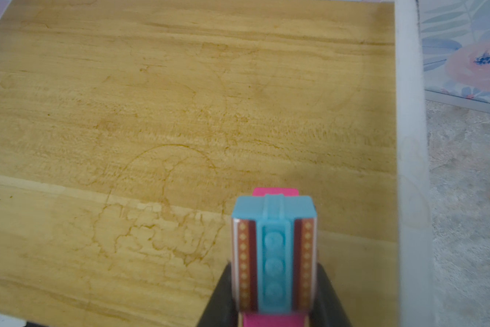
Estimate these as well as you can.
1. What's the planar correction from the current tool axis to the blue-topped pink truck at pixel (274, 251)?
1 mm right, 29 mm up
